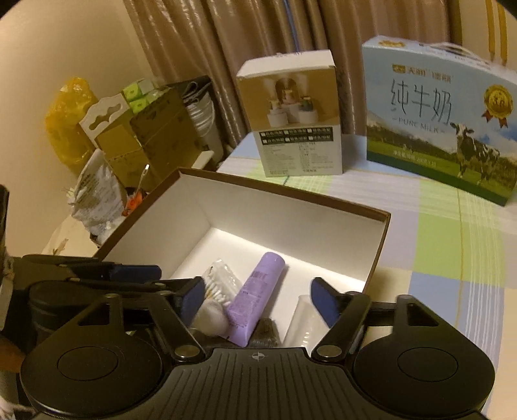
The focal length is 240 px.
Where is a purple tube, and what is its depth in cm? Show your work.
Pixel: (255, 300)
Edges: (239, 290), (266, 304)
Size in the image = √((266 - 239)² + (304 - 290)²) = 30 px
Actual size ≈ 3.3 cm
Distance from the camera = focal length × actual size / size in the image = 240 × 3.3 / 30 = 26.4 cm
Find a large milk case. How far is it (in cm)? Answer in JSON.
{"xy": [439, 116], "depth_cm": 23.7}
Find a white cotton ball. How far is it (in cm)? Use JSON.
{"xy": [212, 318], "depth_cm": 22.0}
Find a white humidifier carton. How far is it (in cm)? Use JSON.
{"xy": [299, 120], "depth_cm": 31.3}
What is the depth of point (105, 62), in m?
1.081
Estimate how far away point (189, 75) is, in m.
1.332
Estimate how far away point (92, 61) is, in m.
0.992
